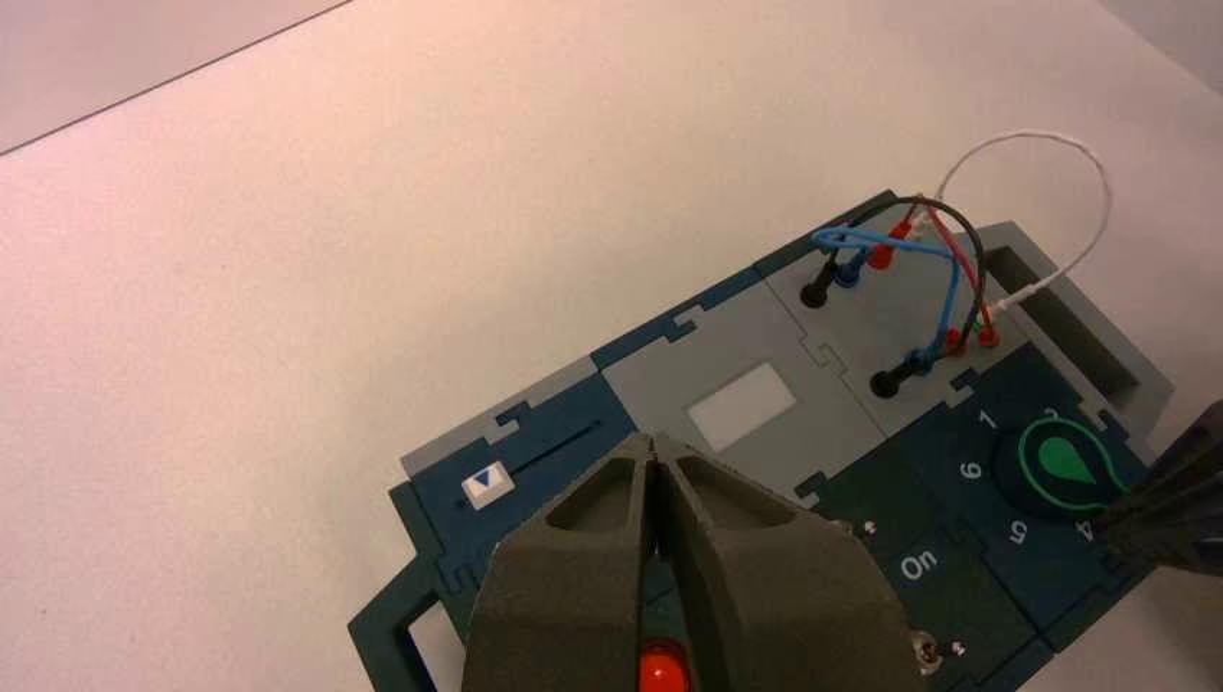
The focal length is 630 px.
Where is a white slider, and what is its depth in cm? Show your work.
Pixel: (488, 485)
Edge pixels: (468, 497), (507, 473)
Size in the image = sqrt((507 - 468)**2 + (497 - 473)**2) = 46 px
Actual size ~ 1.9 cm
Depth = focal length * actual size / size in the image = 630 * 1.9 / 46 = 26.0 cm
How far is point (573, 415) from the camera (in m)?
0.29
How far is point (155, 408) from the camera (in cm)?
36.7
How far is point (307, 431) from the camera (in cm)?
36.6
